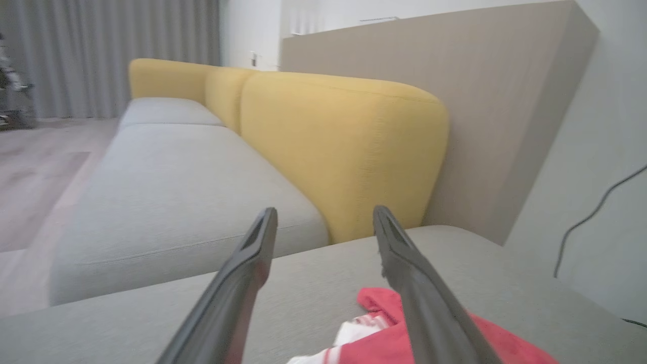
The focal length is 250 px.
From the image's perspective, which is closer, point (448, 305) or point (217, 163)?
point (448, 305)

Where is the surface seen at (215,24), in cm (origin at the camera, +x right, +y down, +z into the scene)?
(-131.5, -204.0, 292.0)

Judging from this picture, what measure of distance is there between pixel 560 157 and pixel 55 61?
3968 mm

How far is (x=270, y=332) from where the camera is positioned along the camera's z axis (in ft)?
0.929

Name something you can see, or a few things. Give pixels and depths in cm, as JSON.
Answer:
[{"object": "wall panel", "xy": [454, 75], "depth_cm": 68.9}, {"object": "backrest", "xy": [344, 147], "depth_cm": 62.5}]

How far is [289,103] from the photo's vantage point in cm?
87.7

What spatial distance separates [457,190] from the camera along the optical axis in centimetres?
71.8

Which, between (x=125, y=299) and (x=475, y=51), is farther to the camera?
(x=475, y=51)

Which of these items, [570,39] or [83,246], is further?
[570,39]

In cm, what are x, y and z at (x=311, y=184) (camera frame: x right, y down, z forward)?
(-3.9, -2.7, 77.4)

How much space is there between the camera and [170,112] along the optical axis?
155.9 centimetres

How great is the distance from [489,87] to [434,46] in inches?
8.74

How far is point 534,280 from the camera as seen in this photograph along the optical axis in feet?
1.477

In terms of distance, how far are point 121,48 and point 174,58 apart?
51.7cm

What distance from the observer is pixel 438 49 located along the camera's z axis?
0.719 m

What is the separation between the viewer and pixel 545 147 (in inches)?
26.91

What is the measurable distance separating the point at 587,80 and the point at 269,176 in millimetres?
940

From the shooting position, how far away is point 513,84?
0.571 metres
